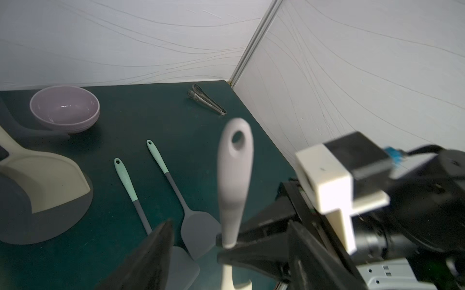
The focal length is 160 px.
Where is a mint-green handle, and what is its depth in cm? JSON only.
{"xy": [151, 145], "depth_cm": 46.6}
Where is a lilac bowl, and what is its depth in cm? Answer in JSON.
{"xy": [65, 107], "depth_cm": 39.4}
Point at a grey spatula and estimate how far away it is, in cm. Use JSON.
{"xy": [201, 228], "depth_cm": 39.8}
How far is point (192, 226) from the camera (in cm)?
39.6
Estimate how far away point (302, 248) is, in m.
0.076
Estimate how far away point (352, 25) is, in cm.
51.5
